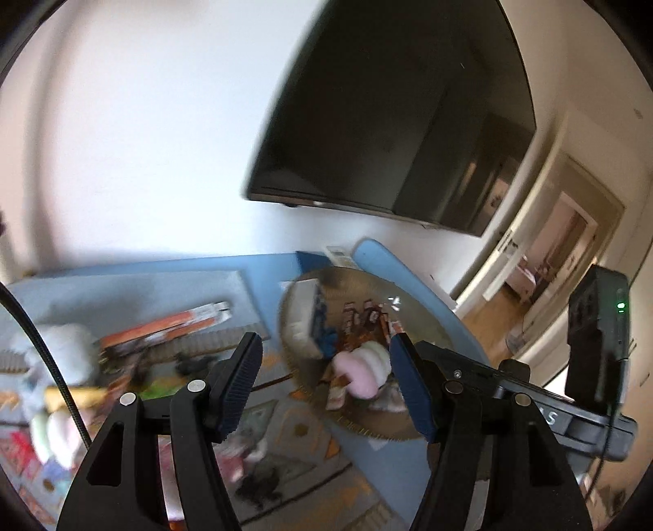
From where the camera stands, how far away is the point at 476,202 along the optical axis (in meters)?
0.569

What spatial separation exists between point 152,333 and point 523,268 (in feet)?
14.313

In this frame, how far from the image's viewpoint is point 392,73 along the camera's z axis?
20.8 cm

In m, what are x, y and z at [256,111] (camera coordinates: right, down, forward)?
(-0.081, -0.203, 0.259)

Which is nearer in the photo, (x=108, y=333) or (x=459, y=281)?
(x=108, y=333)

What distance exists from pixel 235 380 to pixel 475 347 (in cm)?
43.6

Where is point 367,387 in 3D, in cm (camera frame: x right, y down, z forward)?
(4.7, 11.4, 23.6)

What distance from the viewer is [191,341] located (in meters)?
0.261

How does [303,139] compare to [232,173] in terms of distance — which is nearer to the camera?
[303,139]

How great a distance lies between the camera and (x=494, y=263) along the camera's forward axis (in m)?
1.359

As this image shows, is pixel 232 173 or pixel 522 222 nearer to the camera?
pixel 232 173

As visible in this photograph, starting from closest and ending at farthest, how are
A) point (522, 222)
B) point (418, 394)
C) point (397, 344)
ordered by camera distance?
point (418, 394), point (397, 344), point (522, 222)

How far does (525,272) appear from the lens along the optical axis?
9.802 ft

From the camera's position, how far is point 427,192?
0.403m

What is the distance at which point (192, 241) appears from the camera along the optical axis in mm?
336

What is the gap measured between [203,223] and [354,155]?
0.741ft

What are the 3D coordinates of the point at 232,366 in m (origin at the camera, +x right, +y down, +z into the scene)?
(-0.032, 0.034, 0.084)

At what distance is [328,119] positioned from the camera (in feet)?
0.719

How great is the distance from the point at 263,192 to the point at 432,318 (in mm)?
328

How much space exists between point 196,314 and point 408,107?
377 mm

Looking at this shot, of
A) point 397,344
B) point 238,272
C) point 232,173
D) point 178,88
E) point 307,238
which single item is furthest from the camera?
point 307,238

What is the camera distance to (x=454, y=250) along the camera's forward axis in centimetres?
98.4

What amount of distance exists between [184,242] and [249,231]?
10.7cm
